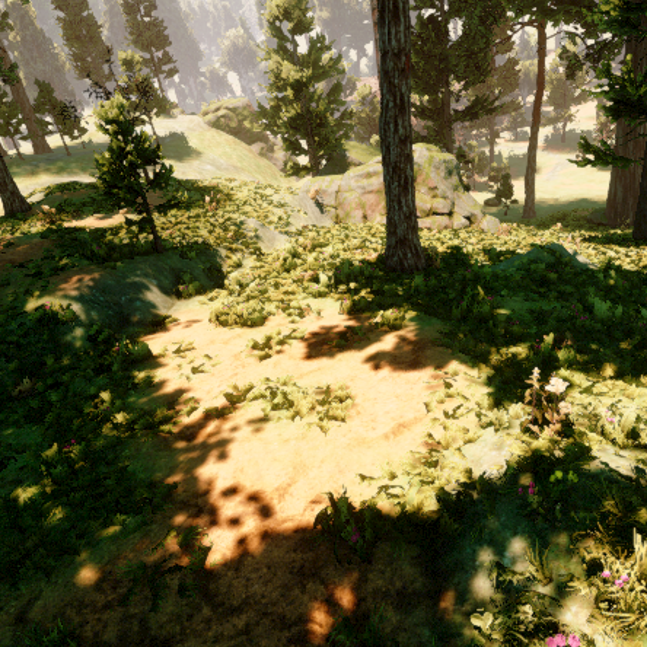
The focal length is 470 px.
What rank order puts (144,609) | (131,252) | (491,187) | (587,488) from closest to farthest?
(587,488) → (144,609) → (131,252) → (491,187)

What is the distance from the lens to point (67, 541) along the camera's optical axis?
515 cm

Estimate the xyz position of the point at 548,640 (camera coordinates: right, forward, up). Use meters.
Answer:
(1.38, 2.89, -1.91)

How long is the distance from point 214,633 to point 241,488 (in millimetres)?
1563

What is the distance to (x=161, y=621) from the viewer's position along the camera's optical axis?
4308 millimetres

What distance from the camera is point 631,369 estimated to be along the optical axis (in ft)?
19.6

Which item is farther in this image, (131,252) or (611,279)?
(131,252)

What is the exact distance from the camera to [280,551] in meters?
4.70

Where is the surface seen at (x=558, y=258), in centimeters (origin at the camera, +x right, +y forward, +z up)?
(622, 1179, 174)

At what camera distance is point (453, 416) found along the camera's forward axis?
5.87m

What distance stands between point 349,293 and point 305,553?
6.47 m

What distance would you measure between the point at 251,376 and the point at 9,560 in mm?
3654

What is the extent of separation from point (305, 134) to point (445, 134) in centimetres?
1398

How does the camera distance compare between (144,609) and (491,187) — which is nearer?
(144,609)

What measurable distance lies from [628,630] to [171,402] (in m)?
6.21

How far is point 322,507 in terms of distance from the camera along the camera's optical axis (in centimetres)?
507

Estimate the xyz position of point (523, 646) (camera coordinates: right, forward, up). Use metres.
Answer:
(1.31, 3.09, -2.08)

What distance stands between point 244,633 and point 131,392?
4.66 meters

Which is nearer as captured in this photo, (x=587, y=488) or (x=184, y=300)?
(x=587, y=488)

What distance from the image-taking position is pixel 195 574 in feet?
15.3

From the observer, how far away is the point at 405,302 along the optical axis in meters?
9.29

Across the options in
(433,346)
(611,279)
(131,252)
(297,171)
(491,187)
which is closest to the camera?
(433,346)

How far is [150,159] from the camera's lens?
11.0m
